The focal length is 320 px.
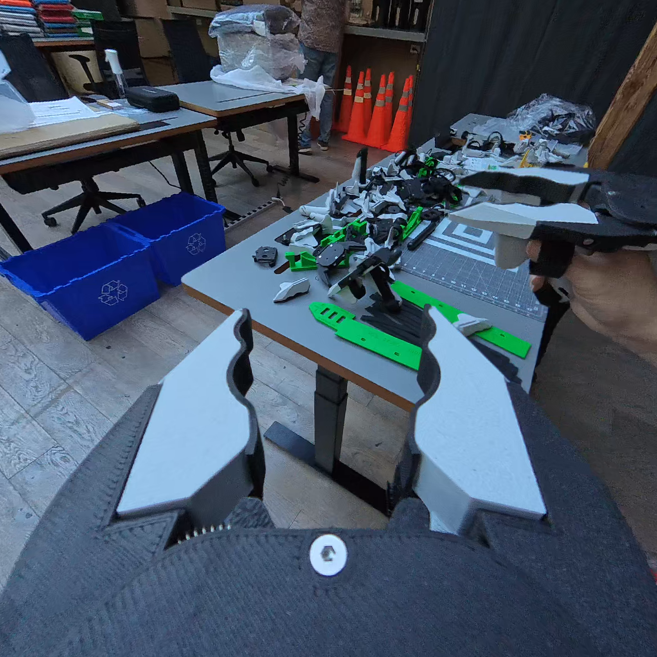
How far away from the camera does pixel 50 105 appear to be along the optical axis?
174.8 cm

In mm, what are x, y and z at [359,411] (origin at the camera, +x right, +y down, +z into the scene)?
(136, 365, 1361)

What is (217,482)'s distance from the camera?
6.6 centimetres

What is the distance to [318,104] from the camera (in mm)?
2467

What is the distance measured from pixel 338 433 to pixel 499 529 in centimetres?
92.4

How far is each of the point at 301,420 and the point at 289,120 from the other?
8.871 ft

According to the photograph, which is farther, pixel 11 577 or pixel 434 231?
pixel 434 231

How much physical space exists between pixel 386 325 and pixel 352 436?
30.71 inches

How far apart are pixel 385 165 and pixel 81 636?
145.0 centimetres

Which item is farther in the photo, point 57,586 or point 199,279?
point 199,279

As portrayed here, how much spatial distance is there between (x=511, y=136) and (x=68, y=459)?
8.529 ft

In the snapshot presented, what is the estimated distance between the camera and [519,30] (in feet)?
8.72

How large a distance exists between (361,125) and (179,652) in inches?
187.51

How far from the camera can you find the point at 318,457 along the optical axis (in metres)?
1.08

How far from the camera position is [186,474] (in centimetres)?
6.7

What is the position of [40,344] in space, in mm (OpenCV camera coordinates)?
(-1388, 84, 1567)

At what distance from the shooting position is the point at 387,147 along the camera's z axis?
3.95 meters

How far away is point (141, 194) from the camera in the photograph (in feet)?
9.13

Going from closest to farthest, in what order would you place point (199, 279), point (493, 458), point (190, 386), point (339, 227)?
1. point (493, 458)
2. point (190, 386)
3. point (199, 279)
4. point (339, 227)

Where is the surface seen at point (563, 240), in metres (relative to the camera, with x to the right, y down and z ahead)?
(0.175, -0.065, 0.230)

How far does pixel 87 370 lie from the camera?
1.47 metres

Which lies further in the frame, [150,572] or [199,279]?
[199,279]

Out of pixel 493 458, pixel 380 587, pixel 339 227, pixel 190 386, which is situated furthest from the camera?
pixel 339 227
